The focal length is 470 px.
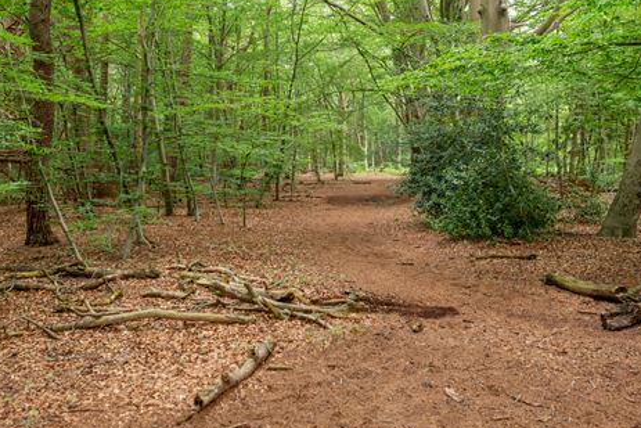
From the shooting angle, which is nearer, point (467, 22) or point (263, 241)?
point (263, 241)

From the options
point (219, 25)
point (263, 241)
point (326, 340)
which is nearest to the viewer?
point (326, 340)

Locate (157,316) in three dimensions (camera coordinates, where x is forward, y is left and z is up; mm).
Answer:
(4940, 1744, -1076)

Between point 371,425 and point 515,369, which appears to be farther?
point 515,369

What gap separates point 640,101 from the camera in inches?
320

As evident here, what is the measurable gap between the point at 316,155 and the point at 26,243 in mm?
18105

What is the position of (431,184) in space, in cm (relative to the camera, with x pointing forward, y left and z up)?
(1085, -252, 70)

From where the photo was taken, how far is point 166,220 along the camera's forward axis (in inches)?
426

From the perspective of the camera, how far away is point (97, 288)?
19.0ft

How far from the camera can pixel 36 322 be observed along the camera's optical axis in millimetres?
4756

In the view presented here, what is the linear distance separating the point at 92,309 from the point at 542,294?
5.48 m

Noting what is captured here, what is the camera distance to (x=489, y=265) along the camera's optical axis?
7.86 m

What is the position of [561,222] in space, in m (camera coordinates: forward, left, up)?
(10.42, -5.17, -0.14)

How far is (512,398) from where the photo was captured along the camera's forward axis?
140 inches

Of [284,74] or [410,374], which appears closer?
[410,374]

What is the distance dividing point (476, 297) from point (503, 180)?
3674mm

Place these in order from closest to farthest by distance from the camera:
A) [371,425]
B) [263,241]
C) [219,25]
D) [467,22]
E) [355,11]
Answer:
[371,425] < [263,241] < [467,22] < [219,25] < [355,11]

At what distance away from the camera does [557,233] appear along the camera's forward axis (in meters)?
9.64

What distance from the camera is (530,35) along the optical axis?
6180 millimetres

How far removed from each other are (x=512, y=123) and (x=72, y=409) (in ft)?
28.5

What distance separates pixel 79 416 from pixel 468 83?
6.49m

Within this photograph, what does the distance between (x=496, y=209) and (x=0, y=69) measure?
8284 millimetres

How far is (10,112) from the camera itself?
19.7 ft
